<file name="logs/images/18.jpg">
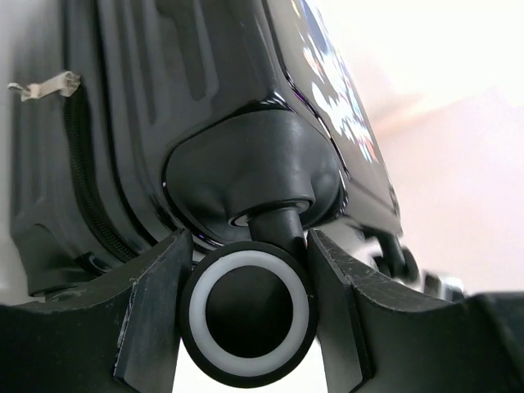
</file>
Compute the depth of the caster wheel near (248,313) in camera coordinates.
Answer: 4.7 inches
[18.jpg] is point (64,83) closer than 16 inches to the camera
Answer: Yes
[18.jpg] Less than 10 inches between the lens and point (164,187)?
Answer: Yes
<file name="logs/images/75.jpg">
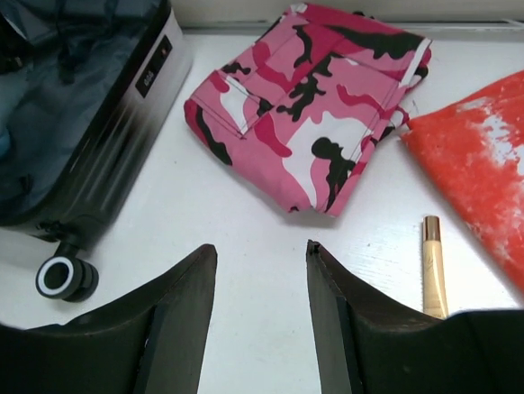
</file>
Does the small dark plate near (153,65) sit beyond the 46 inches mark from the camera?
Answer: No
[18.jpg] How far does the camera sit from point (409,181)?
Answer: 32.8 inches
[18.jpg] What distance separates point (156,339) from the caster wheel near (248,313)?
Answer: 1.4 inches
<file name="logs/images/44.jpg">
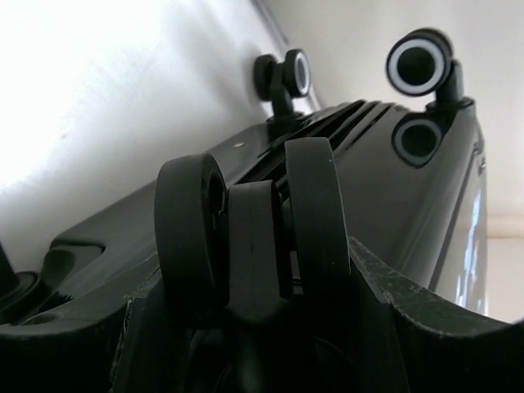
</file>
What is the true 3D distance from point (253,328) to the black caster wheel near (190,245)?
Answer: 1.0 inches
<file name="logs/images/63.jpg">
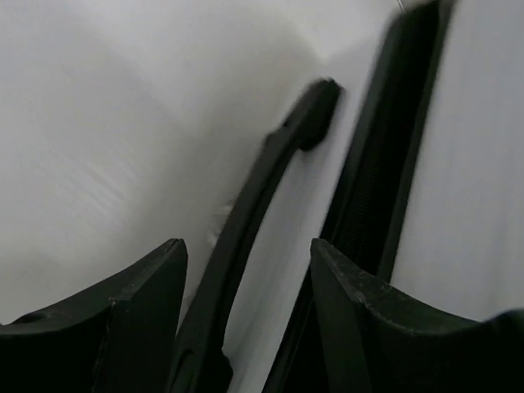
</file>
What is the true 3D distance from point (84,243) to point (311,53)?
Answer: 9.9 inches
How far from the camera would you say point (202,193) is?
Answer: 10.1 inches
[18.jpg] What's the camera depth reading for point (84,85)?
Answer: 8.4 inches
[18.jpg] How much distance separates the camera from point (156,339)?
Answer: 3.7 inches
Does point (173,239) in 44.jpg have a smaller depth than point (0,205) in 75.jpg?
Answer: Yes
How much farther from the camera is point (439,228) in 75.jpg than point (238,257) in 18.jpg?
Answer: 10.1 inches
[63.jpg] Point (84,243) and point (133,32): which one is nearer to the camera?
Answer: Point (84,243)
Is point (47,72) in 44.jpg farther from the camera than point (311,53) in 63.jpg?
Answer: No
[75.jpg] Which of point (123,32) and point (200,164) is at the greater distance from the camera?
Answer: Point (123,32)
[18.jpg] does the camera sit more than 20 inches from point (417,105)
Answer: Yes
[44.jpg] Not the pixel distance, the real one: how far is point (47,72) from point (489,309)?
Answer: 35.8 inches
